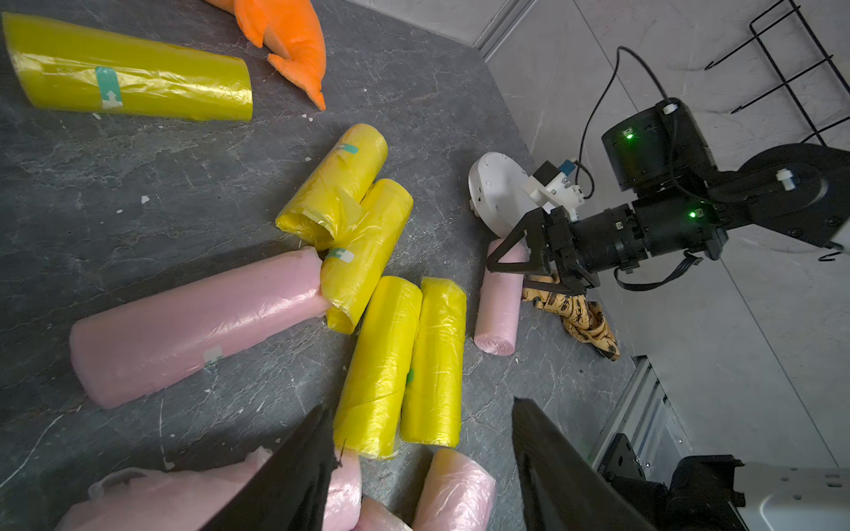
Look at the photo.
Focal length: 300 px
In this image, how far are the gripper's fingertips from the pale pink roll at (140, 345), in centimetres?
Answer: 16.7 cm
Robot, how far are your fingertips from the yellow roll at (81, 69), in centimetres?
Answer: 29.3 cm
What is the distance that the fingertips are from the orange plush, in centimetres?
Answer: 37.1 cm
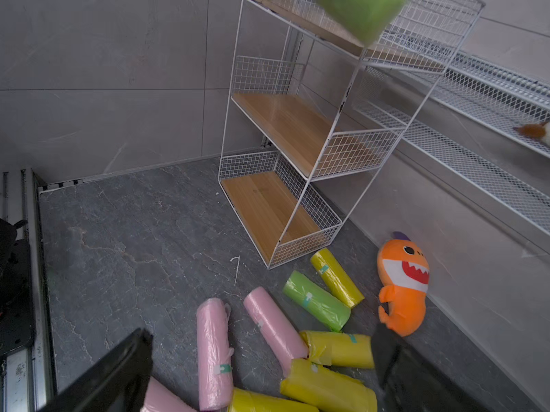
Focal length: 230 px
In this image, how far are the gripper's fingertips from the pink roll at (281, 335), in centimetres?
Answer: 33.8 cm
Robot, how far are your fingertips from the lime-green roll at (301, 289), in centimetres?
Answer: 38.4 cm
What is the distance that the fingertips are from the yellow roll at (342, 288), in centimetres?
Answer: 44.0 cm
